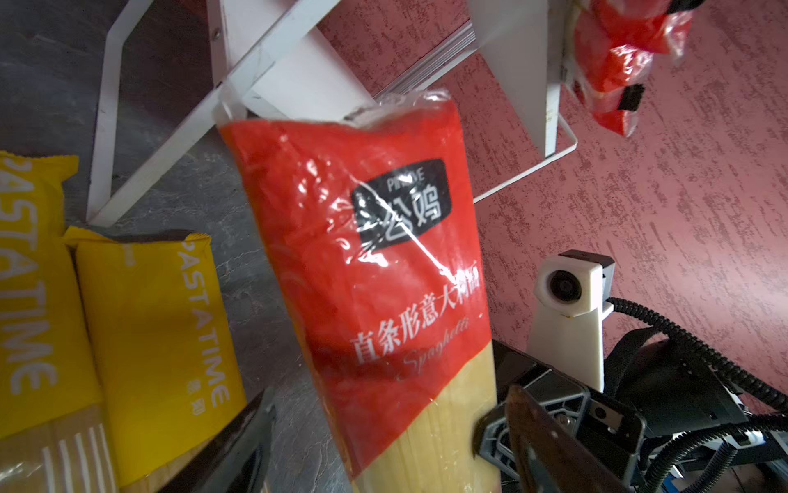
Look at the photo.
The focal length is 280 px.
1. For alignment with the package at (362,197), how should the TCP move across and up or down in its own frame?
A: 0.3 in left / 2.4 in up
B: 0.3 in left / 2.4 in down
A
2. distance from camera to the ribbed black hose at (669,327)?
A: 8.1 in
B: 17.3 in
A
3. Report the distance the package at (362,197) lies ahead of the fingertips along the gripper's heading.
0.7 in
4. If I wanted my jaws lined up with the ribbed black hose at (669,327), how far would I slide sideways?
A: 8.2 in left
B: 8.2 in right
B
